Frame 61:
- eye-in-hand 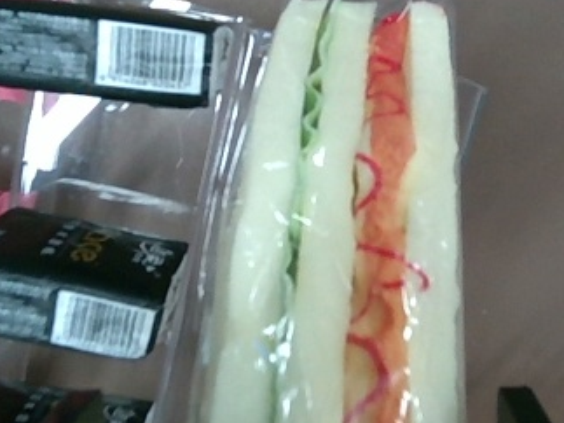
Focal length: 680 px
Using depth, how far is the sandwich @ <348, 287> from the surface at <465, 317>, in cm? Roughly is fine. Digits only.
26
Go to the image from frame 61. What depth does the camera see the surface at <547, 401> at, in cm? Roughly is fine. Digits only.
40
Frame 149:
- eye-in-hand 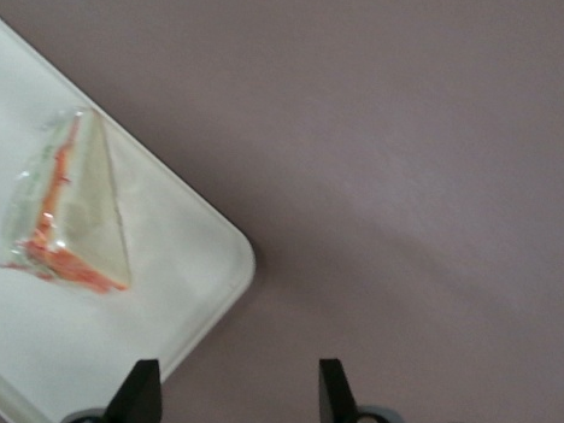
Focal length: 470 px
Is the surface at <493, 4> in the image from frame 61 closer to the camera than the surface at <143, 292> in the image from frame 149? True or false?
True
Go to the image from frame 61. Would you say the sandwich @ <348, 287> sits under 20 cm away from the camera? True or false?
True
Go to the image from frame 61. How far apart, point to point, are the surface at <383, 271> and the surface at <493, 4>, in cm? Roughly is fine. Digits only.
24
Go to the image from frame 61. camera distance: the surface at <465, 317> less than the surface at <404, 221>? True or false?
False
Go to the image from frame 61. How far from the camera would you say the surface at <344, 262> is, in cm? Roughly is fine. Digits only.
15
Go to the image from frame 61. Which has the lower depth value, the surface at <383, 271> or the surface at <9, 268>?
surface at <383, 271>
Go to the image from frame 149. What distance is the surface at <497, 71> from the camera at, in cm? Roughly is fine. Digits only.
36
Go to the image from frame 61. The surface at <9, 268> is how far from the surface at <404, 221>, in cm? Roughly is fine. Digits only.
14
